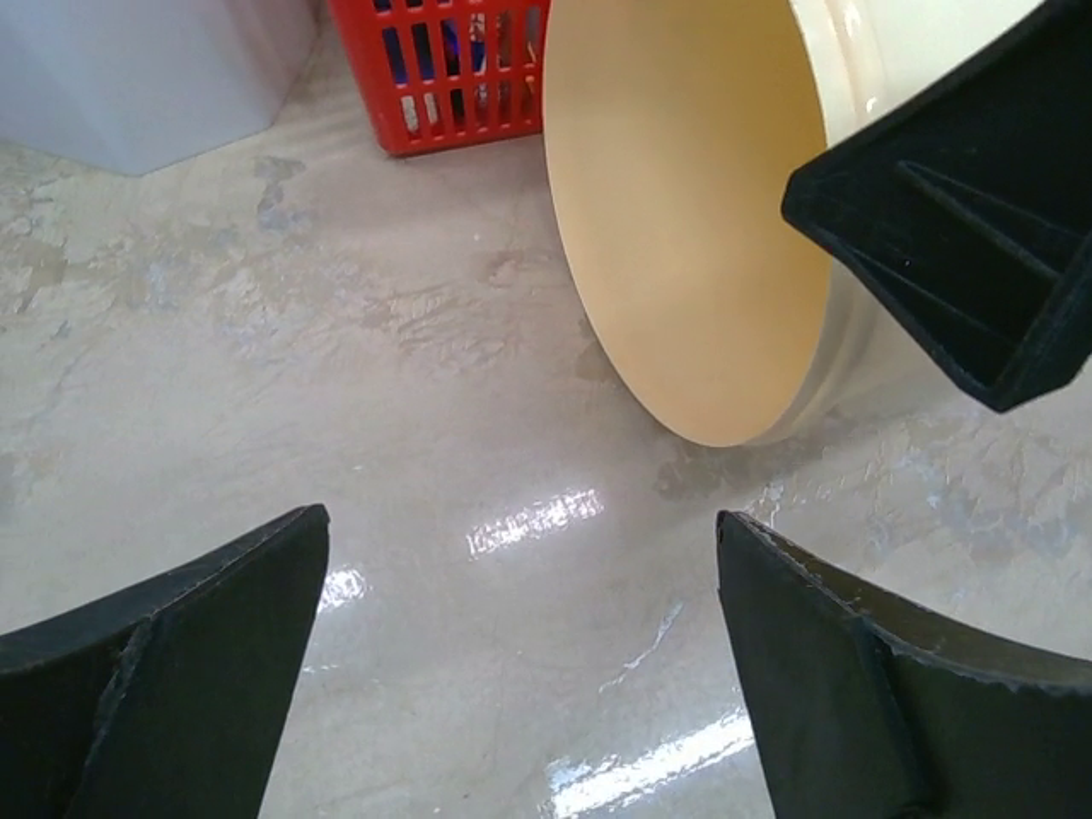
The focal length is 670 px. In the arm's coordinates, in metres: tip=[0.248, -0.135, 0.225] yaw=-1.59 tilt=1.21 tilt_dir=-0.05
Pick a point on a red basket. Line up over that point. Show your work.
Red basket: pixel (449, 69)
Where the gripper would land: (506, 609)
Gap right in the picture ≈ -0.040 m
Gap up in the picture ≈ 0.279 m
Picture right, in the arm's axes = (cos(yaw), sin(yaw)) = (cos(-1.59), sin(-1.59)) = (-0.019, -1.000)
Picture up, in the arm's axes = (-sin(yaw), cos(yaw)) = (1.000, -0.019)
Move = gap right × picture right + gap up × picture up = -0.040 × (-0.019, -1.000) + 0.279 × (1.000, -0.019) = (0.280, 0.035) m
New position = tip + move = (0.248, -0.135) + (0.280, 0.035) = (0.528, -0.100) m
Distance to move = √(0.280² + 0.035²) = 0.282 m
Lined up before moving (within 0.02 m)? 0.282 ≥ 0.02, so no
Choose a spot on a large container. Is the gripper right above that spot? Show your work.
Large container: pixel (657, 166)
Where the gripper would land: (506, 609)
Gap right in the picture ≈ 0.072 m
Gap up in the picture ≈ 0.214 m
Picture right, in the arm's axes = (cos(yaw), sin(yaw)) = (cos(-1.59), sin(-1.59)) = (-0.019, -1.000)
Picture up, in the arm's axes = (-sin(yaw), cos(yaw)) = (1.000, -0.019)
Move = gap right × picture right + gap up × picture up = 0.072 × (-0.019, -1.000) + 0.214 × (1.000, -0.019) = (0.213, -0.076) m
New position = tip + move = (0.248, -0.135) + (0.213, -0.076) = (0.461, -0.211) m
Distance to move = √(0.213² + (-0.076)²) = 0.226 m
Lined up (within 0.02 m)? 0.226 ≥ 0.02, so no
